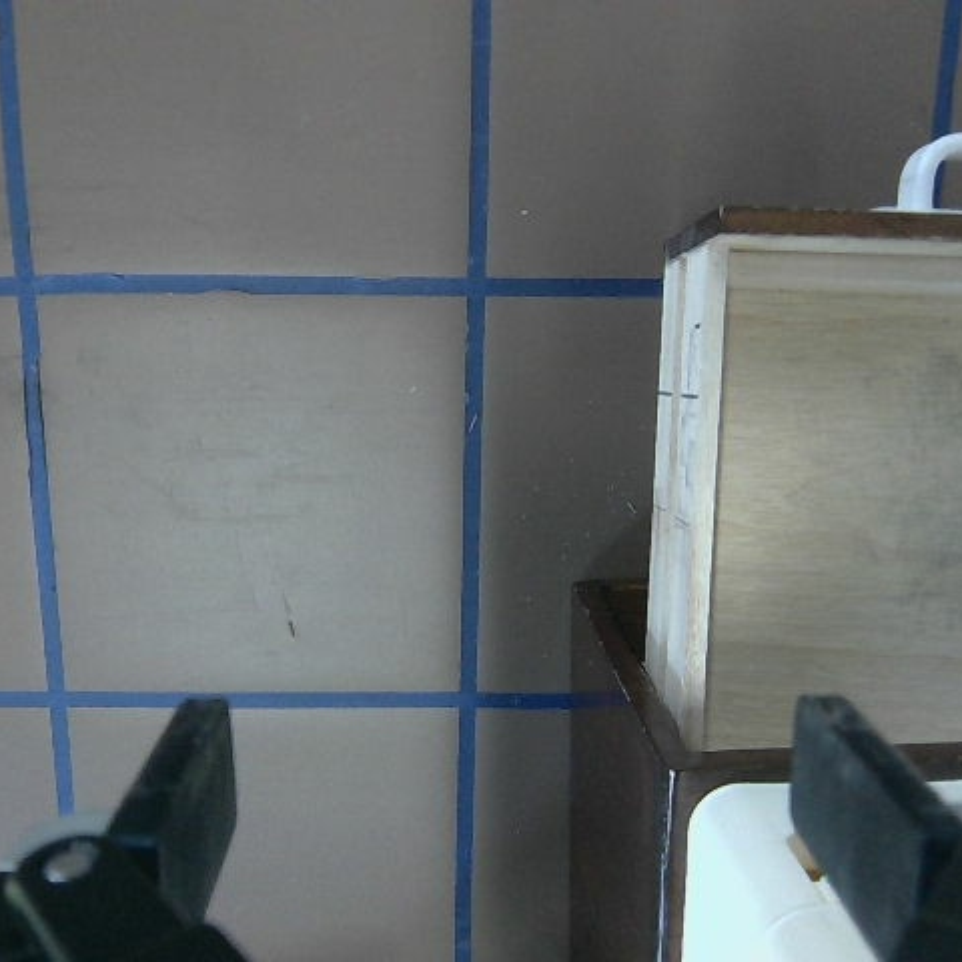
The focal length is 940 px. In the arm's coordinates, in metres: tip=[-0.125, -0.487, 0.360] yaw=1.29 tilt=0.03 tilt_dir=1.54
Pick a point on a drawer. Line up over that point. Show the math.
Drawer: pixel (872, 500)
Spot straight below the gripper: (462, 420)
Error right in the image ≈ 0.171 m
Error up in the image ≈ -0.022 m
Image right, in the arm's axes = (cos(yaw), sin(yaw)) = (cos(1.29), sin(1.29)) = (0.277, 0.961)
Image up, in the arm's axes = (-sin(yaw), cos(yaw)) = (-0.961, 0.277)
Move = error right × image right + error up × image up = 0.171 × (0.277, 0.961) + (-0.022) × (-0.961, 0.277) = (0.069, 0.158) m
Target = tip + move = (-0.125, -0.487) + (0.069, 0.158) = (-0.056, -0.329) m
Distance to move = √(0.069² + 0.158²) = 0.172 m
Lined up before the move (within 0.02 m)? 0.172 ≥ 0.02, so no
